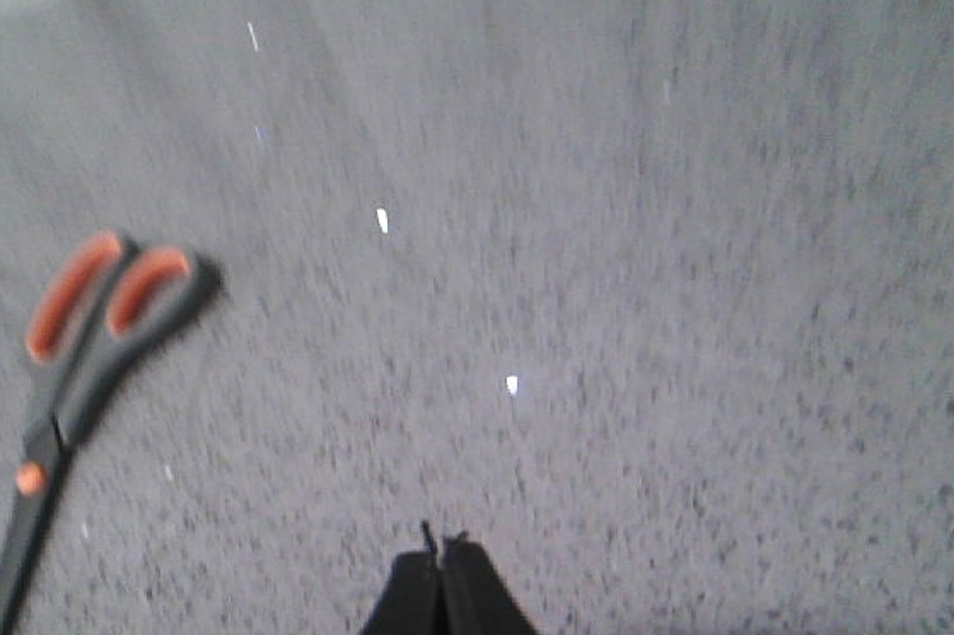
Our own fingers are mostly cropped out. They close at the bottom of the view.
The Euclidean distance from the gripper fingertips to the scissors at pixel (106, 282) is 27.9 cm.
